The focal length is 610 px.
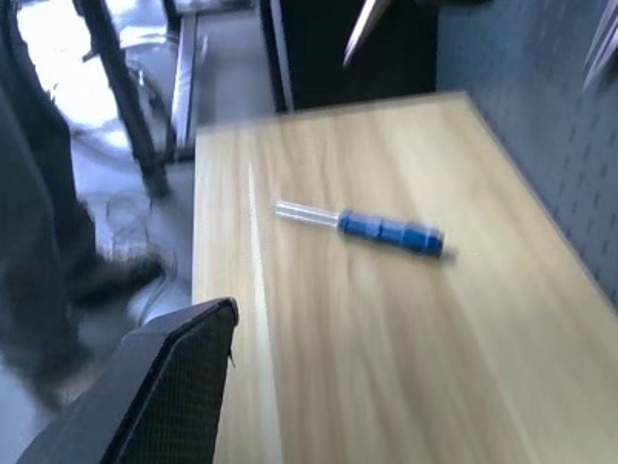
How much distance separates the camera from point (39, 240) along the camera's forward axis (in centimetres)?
92.2

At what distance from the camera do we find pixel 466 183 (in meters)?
0.513

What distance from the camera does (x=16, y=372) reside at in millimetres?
1069

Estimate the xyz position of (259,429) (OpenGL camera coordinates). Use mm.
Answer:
(-28, -113, -346)

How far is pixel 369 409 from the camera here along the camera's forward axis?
34.5 cm

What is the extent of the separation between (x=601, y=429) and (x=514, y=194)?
22.5 cm

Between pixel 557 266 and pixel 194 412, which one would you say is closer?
pixel 194 412

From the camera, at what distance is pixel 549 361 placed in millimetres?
352

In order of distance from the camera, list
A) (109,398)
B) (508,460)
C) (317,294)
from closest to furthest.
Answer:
(109,398) < (508,460) < (317,294)

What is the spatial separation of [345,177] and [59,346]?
28.08 inches

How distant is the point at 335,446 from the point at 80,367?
2.920 feet

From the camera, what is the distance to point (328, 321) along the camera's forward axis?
1.338 ft

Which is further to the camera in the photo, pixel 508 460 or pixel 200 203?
pixel 200 203

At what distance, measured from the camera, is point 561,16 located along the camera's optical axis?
15.67 inches

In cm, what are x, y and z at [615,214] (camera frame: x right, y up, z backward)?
(19.1, 1.1, -36.0)

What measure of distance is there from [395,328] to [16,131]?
67.0 cm

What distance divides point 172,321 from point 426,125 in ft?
1.804

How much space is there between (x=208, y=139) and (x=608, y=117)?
1.354ft

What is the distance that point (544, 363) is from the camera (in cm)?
35.2

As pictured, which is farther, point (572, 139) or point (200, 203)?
point (200, 203)

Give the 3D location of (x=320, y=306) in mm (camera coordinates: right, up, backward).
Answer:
(9, -52, -422)

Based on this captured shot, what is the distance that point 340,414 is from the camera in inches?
13.64

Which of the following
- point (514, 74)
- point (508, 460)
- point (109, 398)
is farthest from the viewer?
point (514, 74)
